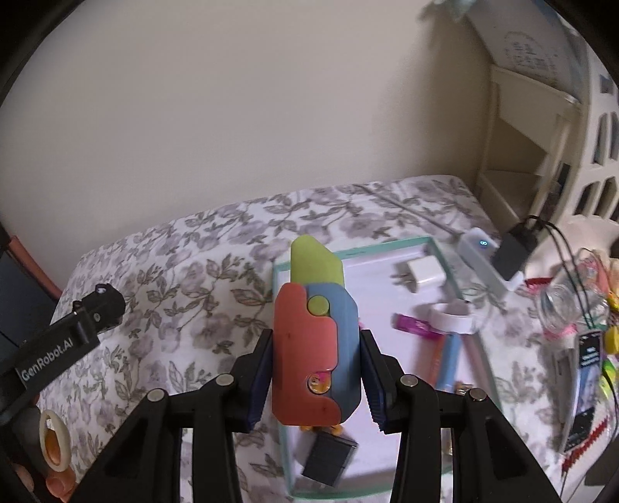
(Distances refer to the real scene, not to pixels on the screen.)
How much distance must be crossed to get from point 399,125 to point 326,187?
0.208 m

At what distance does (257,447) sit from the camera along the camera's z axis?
21.4 centimetres

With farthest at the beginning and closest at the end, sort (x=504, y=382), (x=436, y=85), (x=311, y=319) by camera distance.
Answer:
(x=436, y=85), (x=504, y=382), (x=311, y=319)

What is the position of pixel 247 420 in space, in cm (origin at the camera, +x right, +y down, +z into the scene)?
(-2.2, 4.9, 6.6)

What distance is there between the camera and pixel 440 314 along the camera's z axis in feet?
0.764

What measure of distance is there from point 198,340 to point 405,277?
31.1 centimetres

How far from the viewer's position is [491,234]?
330 millimetres

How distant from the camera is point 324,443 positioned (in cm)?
18.5

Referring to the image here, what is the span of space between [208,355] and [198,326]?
5.4 cm

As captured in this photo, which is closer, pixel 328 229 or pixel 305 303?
pixel 305 303

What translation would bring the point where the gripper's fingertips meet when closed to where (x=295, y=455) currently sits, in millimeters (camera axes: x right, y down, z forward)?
(-20, 161, 73)

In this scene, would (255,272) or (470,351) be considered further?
(255,272)

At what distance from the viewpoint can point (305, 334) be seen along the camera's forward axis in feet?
0.351

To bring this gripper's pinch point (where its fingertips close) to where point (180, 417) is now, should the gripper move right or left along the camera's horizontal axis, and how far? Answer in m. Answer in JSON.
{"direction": "left", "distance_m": 0.048}

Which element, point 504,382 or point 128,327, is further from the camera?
point 128,327

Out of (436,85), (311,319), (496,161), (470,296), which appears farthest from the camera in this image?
(496,161)

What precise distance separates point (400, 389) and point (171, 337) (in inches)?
14.41

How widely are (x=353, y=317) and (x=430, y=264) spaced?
0.221 metres

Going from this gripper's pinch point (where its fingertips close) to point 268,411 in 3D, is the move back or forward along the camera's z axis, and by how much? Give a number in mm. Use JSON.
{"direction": "forward", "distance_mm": 112}

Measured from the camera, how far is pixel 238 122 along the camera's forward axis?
1.262 feet

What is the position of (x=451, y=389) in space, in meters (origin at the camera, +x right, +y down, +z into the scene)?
(0.133, 0.112, 0.182)

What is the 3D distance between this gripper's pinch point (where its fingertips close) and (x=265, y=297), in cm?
22.0

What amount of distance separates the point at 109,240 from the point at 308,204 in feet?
2.298

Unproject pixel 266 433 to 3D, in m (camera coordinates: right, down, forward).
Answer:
(-0.053, 0.184, 0.224)

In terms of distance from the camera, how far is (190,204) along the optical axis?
1.712ft

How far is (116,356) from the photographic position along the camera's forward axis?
1.027 feet

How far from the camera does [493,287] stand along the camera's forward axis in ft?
0.878
